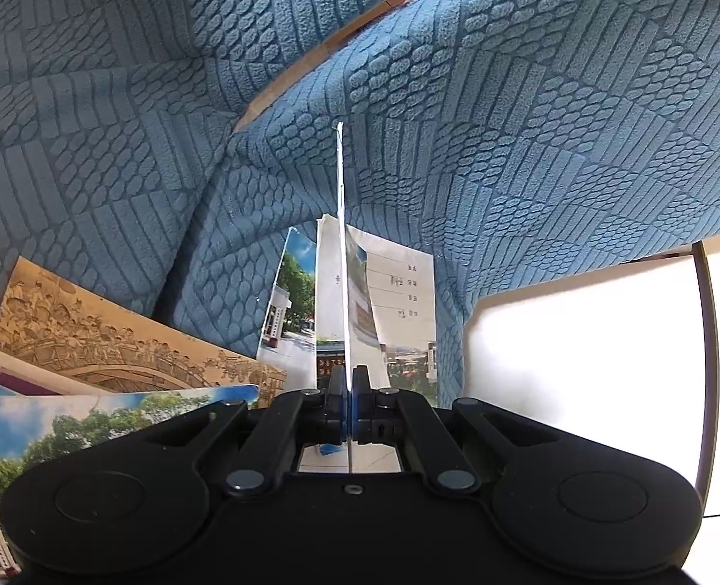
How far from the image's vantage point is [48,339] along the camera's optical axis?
0.437 ft

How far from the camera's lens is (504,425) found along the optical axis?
0.084 metres

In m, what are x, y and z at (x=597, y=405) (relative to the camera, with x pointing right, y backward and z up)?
(0.321, -0.395, -0.153)

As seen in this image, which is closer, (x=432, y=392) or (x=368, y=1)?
(x=368, y=1)

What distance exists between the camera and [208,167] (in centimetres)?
22.8

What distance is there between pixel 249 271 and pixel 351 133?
121 millimetres

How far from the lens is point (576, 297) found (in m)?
0.472

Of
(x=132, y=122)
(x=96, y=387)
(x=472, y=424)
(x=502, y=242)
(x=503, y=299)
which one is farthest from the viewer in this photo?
(x=503, y=299)

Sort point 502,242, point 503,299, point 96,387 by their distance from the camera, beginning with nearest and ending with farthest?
point 96,387 < point 502,242 < point 503,299

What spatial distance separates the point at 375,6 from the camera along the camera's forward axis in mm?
156

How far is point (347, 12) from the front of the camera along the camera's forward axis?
161mm

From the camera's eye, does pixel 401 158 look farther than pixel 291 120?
Yes

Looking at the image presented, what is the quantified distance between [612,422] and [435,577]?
483 millimetres

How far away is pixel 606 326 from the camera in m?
0.425

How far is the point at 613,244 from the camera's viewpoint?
32.1 cm

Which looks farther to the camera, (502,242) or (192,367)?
(502,242)

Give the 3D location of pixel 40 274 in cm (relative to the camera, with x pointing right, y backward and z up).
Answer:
(-16.5, -13.3, 0.8)

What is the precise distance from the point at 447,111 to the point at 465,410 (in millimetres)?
193

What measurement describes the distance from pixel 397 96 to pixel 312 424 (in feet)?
0.618

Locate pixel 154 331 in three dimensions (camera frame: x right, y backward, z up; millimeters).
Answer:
(-116, -181, -22)

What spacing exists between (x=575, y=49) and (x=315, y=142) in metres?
0.185

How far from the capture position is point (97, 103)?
0.162m

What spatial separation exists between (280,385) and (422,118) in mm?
203
